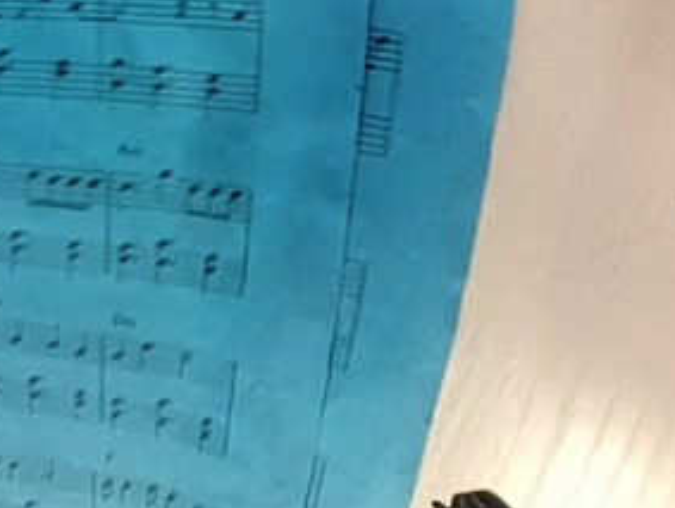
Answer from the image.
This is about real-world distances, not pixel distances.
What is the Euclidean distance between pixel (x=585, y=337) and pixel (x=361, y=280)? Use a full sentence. Between pixel (x=585, y=337) and pixel (x=361, y=280), the distance is 1.7 inches.
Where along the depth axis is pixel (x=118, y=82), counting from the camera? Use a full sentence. The camera's distance to pixel (x=118, y=82) comes out to 5.8 inches.
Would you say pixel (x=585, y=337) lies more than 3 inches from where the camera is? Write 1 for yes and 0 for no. 1
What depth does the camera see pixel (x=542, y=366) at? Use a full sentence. Relative to the camera, pixel (x=542, y=366) sits at a depth of 5.8 inches.
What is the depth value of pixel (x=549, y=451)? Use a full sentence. From the viewpoint of this photo, pixel (x=549, y=451) is 5.9 inches away.
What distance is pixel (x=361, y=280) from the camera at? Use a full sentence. The camera is separated from pixel (x=361, y=280) by 6.2 inches.
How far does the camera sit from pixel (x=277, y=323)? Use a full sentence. The distance between the lens and pixel (x=277, y=323) is 6.4 inches.
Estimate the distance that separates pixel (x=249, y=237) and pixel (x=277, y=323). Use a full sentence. A string stretched from pixel (x=249, y=237) to pixel (x=277, y=323) would measure 0.7 inches.
